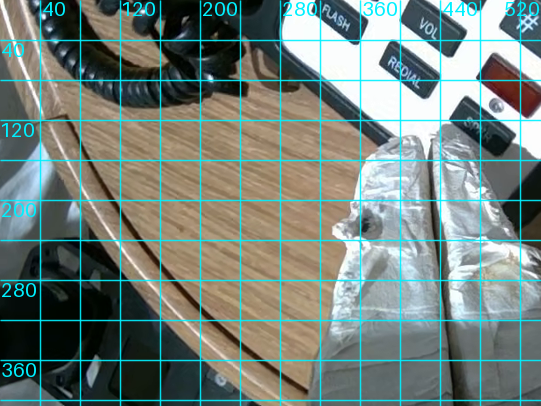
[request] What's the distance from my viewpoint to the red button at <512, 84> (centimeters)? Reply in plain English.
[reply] 10.5 cm, roughly.
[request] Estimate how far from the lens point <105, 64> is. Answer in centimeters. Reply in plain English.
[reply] Roughly 22.2 cm from the viewpoint.
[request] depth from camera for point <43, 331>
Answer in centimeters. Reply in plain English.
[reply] Its depth is about 51.5 cm.
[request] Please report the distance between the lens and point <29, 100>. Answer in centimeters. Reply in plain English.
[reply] 26.9 cm or so.
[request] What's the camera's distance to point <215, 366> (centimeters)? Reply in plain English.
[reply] Close to 25.6 cm.
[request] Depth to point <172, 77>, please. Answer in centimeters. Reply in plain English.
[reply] Approximately 19.3 cm.
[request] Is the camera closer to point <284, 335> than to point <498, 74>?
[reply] no
